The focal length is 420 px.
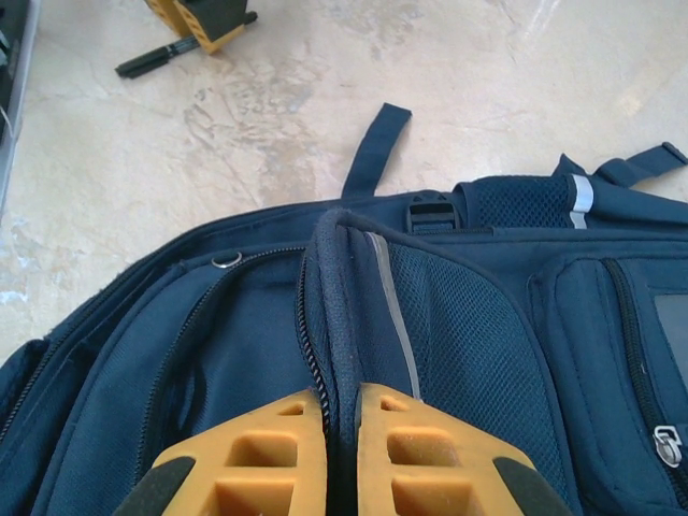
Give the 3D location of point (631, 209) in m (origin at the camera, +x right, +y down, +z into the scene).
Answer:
(0.184, -0.029, 0.266)

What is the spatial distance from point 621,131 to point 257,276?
353mm

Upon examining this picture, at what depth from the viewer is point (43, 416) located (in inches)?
6.75

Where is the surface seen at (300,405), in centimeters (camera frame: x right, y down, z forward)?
(-0.8, 2.9, 8.1)

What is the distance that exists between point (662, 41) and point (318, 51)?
0.355 metres

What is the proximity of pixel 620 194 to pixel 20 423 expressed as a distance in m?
0.339

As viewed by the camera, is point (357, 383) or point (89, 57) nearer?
point (357, 383)

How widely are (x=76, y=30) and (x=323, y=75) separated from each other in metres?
0.229

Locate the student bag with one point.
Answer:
(462, 324)

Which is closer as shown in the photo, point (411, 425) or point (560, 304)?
point (411, 425)

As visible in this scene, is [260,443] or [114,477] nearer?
[260,443]

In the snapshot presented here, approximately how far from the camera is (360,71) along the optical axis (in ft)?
1.254

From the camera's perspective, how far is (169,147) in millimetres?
327

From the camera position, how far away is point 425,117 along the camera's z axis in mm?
360

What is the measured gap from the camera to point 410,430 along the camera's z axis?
0.071 m

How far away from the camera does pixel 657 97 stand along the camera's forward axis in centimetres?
39.2

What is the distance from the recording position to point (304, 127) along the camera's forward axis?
346mm

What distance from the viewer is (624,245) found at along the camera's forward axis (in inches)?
9.97
